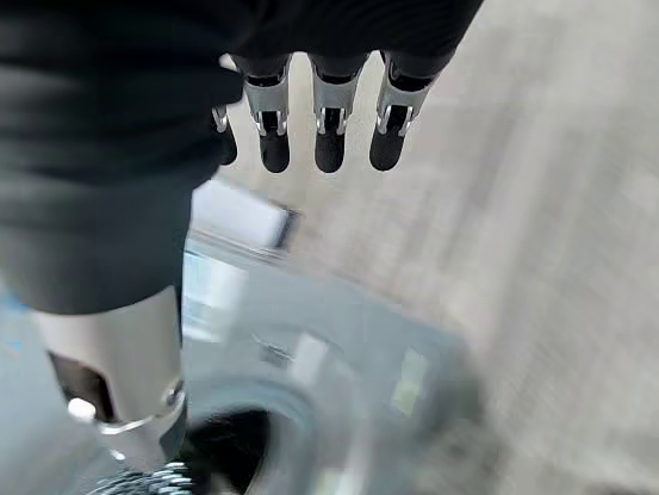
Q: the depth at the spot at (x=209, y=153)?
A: ~6.8 centimetres.
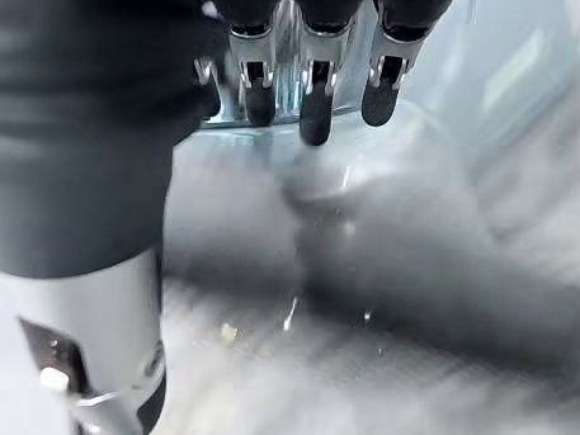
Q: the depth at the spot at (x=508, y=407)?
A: ~53.4 centimetres.
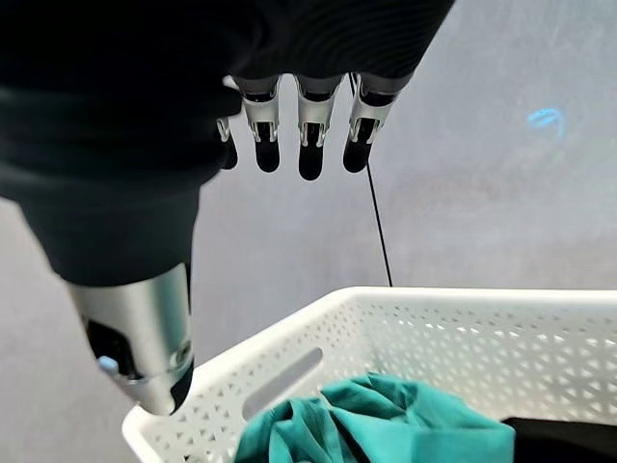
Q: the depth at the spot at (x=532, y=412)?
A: ~24.5 centimetres.
